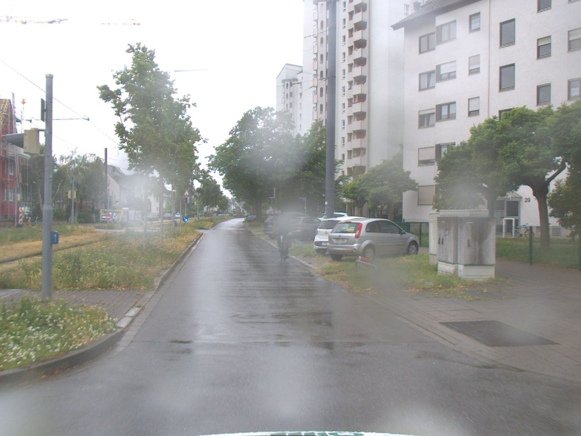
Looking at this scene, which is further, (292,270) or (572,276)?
(292,270)

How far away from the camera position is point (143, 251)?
57.8 ft

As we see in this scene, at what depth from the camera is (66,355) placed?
5.57 metres

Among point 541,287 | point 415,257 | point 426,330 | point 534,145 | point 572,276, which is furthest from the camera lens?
point 534,145

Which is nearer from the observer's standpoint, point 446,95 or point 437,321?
point 437,321

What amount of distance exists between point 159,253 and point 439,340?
12193 mm

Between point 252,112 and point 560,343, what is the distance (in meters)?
72.6

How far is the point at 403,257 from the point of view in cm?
1877

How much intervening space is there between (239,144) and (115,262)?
62550mm

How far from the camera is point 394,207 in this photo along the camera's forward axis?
47299 millimetres

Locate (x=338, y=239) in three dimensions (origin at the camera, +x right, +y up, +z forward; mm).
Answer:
(1684, -711, 20343)

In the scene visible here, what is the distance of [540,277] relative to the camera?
13726 mm

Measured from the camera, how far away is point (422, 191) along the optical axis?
4500 centimetres

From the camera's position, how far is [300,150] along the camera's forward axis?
248 ft

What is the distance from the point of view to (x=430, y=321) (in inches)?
342

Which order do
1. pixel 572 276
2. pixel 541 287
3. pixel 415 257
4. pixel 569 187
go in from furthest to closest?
1. pixel 569 187
2. pixel 415 257
3. pixel 572 276
4. pixel 541 287

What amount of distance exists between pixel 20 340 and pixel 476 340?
535 cm

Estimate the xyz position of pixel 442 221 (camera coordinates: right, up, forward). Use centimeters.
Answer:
(393, -10, 1518)

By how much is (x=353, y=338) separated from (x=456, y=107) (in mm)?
36487

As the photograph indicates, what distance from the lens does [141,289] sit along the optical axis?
11560 mm

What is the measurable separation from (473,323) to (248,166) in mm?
67160

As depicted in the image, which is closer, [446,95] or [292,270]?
[292,270]

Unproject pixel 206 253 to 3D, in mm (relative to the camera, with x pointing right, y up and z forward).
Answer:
(-3164, -1283, 21979)
